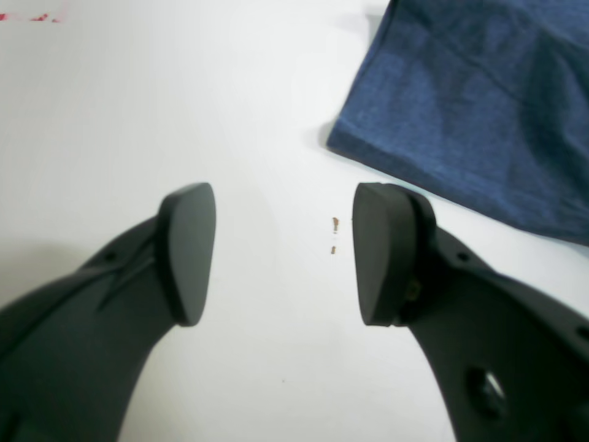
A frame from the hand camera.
camera-to-table at (48,123) distance: 24cm
depth reading for the t-shirt at (507,111): 23cm
sensor-to-surface at (347,116) distance: 23cm
farther from lens, the surface at (360,360) or the surface at (306,140): the surface at (306,140)
est. distance the table at (48,123) to the t-shirt at (507,111): 32cm
